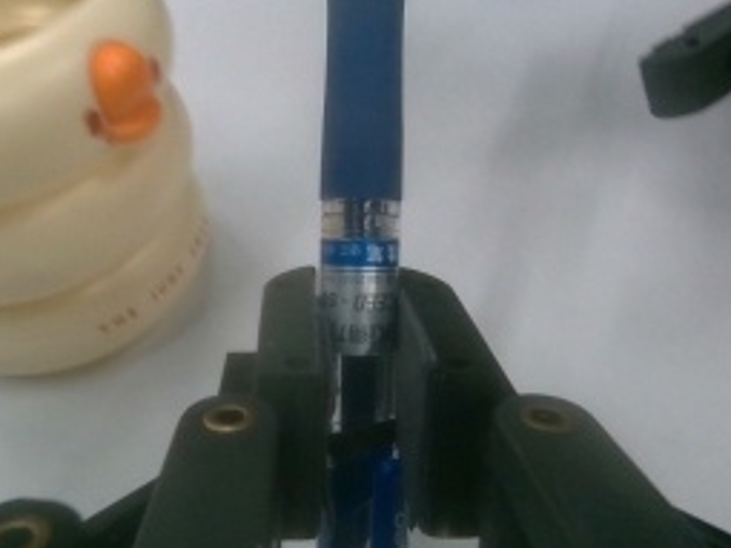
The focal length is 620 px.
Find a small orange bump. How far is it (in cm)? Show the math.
Pixel: (124, 76)
Endpoints: (123, 44), (123, 142)
Size in the image = 142 - 44 = 98 px
True size ≈ 2.1 cm
Distance from the camera = focal length · true size / size in the image = 620 · 2.1 / 98 = 13.3 cm
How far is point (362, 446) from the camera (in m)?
0.085
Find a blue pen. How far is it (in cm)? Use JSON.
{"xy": [362, 546], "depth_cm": 8.3}
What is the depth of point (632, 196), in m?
0.239
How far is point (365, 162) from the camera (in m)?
0.084
